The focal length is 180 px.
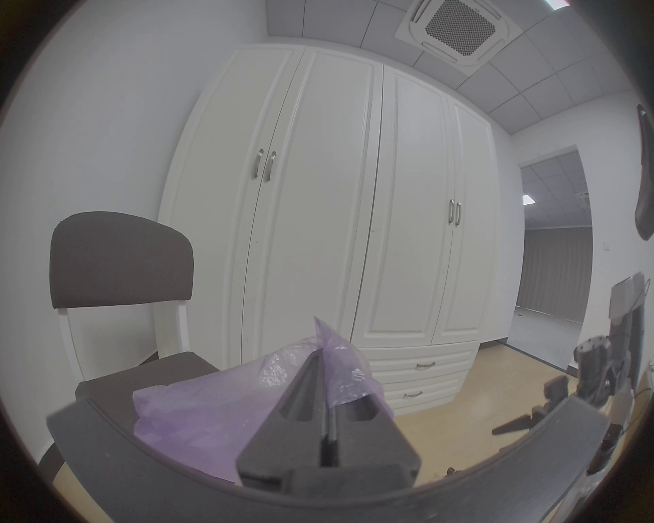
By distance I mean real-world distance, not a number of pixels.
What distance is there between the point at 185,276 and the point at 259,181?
14.97 inches

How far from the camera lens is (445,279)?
26.74 inches

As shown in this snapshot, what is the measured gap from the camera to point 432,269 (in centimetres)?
66.4

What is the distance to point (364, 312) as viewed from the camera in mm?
631

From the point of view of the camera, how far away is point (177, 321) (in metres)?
0.41

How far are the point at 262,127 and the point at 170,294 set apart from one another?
2.070ft

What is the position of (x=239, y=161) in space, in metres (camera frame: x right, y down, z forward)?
(-0.307, -0.354, 0.530)

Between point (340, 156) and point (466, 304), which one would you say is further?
point (466, 304)

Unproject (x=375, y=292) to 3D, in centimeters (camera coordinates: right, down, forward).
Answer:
(17.7, 11.2, 63.1)

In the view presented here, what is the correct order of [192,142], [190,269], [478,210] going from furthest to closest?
1. [478,210]
2. [192,142]
3. [190,269]

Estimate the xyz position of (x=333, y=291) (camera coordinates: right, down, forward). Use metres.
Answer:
(0.022, 0.103, 0.608)

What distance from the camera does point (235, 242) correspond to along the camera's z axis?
550mm

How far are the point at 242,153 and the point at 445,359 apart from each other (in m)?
1.25

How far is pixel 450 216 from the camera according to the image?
66.1 cm

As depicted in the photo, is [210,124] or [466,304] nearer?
[210,124]

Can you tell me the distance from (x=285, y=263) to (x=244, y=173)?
34.4 centimetres

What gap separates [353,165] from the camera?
588 mm

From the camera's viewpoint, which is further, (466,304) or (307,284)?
(466,304)

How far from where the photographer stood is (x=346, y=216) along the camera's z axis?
0.60 meters

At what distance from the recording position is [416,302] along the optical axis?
663mm

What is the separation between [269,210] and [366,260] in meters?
0.38

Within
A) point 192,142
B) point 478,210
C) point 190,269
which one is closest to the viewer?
point 190,269

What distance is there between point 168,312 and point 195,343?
0.519 ft
